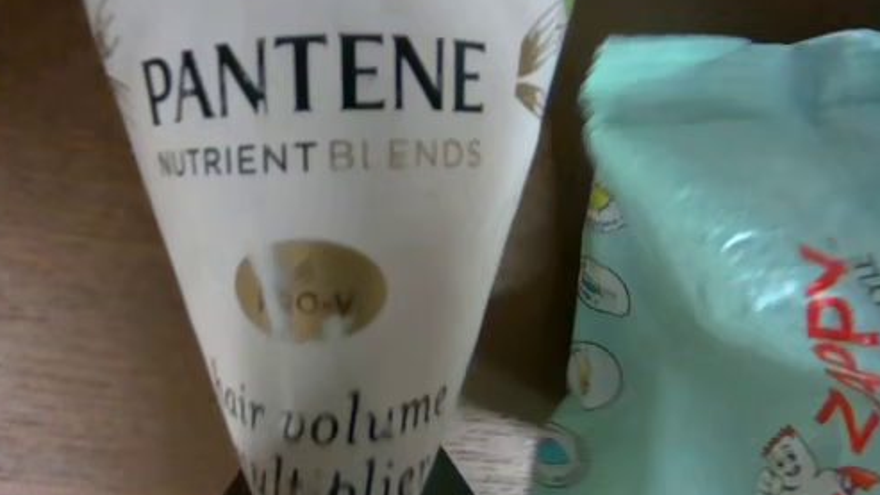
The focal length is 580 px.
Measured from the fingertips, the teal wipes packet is 69 mm away.
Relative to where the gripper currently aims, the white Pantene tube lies 2 mm to the left and 64 mm up.
